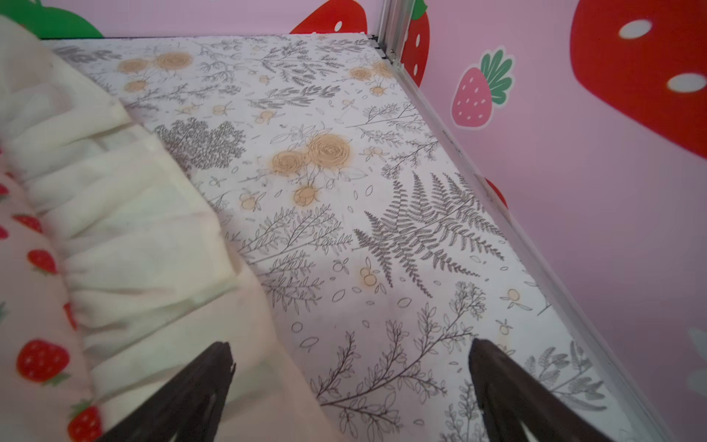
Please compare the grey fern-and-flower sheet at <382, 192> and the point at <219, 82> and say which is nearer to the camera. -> The grey fern-and-flower sheet at <382, 192>.
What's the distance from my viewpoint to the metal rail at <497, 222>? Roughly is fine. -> 23 centimetres.
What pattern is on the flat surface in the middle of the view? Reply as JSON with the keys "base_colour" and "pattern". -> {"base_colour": "white", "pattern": "ferns, leafy sprigs and flowers"}
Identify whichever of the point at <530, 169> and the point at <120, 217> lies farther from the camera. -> The point at <530, 169>.
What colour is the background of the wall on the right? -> Pink
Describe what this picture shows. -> A white surface printed with grey ferns and yellowish flowers lies beside a pink strawberry-decorated wall, with a cream ruffled, strawberry-print fabric on the left and two black gripper fingers at the bottom.
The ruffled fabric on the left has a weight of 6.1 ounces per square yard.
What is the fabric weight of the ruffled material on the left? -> The ruffled fabric weighs 6.1 ounces per square yard.
